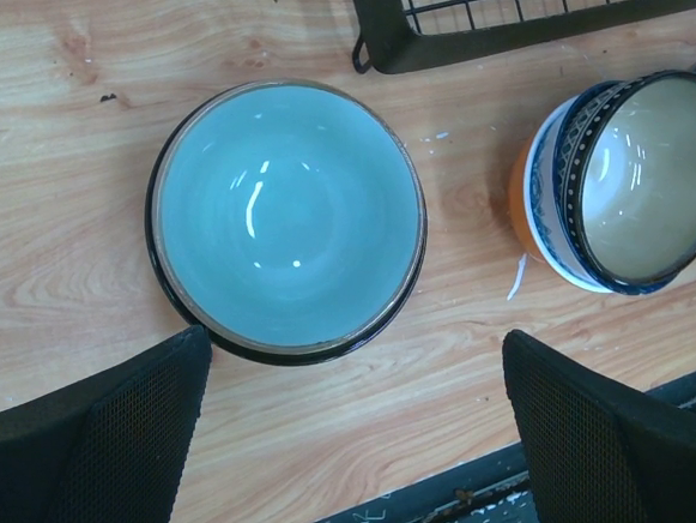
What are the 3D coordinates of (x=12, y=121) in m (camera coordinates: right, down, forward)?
(-0.168, -0.070, 0.260)

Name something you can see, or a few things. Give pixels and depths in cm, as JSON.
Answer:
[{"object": "orange bowl", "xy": [521, 212], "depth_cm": 28.9}, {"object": "pale green bowl", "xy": [289, 218], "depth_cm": 26.2}]

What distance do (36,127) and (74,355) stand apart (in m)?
0.12

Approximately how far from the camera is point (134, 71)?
0.28 metres

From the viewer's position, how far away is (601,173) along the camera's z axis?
0.31 meters

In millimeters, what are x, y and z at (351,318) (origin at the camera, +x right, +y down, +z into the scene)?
(2, 27, 242)

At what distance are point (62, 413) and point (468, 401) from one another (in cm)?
29.0

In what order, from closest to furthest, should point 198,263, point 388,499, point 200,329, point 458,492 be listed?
point 200,329 < point 198,263 < point 388,499 < point 458,492

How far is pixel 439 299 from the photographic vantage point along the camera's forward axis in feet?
1.08

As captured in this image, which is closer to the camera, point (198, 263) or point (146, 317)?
point (198, 263)

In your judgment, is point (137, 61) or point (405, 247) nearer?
point (405, 247)

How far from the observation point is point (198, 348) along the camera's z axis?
0.14 meters

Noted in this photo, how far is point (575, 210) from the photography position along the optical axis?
0.25 metres

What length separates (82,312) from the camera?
26.9 centimetres

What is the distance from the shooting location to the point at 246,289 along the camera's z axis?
0.812 feet

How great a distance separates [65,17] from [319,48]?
0.13 m

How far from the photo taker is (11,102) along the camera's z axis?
0.26m

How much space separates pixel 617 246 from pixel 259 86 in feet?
0.72
